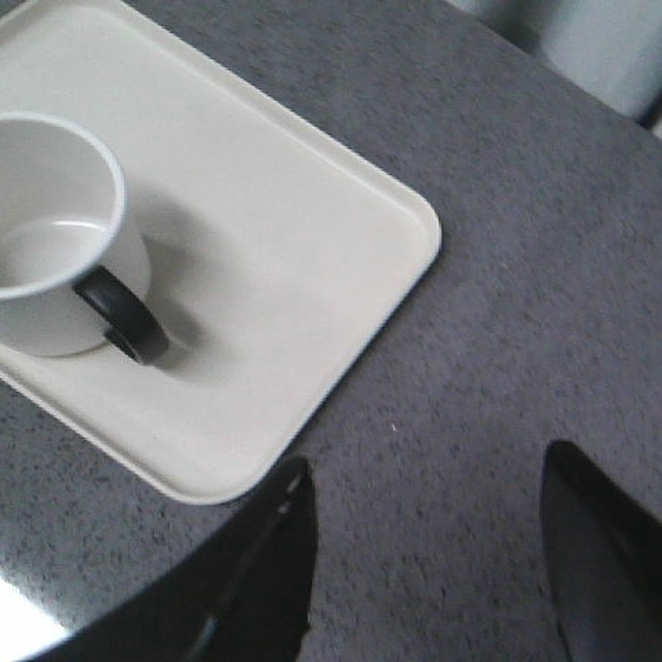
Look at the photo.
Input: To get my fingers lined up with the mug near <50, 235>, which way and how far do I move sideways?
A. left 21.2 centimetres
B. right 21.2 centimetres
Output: A.
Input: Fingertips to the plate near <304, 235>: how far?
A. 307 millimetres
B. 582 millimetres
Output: A.
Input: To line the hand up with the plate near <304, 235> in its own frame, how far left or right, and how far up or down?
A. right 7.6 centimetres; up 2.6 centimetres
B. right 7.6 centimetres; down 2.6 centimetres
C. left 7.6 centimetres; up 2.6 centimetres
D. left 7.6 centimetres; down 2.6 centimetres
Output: D.
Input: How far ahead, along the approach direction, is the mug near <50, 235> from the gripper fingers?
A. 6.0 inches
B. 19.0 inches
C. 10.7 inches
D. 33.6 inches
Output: C.
